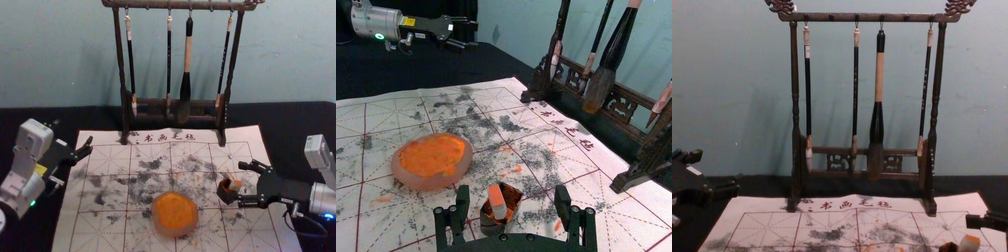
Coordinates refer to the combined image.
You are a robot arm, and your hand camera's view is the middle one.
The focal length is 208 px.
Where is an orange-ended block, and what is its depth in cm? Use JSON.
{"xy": [497, 201], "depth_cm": 15.4}
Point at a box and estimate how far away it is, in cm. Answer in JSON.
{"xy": [514, 197], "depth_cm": 20.4}
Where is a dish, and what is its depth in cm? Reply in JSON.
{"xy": [433, 160], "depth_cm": 26.4}
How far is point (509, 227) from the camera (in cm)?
19.1
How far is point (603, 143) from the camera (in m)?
0.34
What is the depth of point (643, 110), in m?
0.38
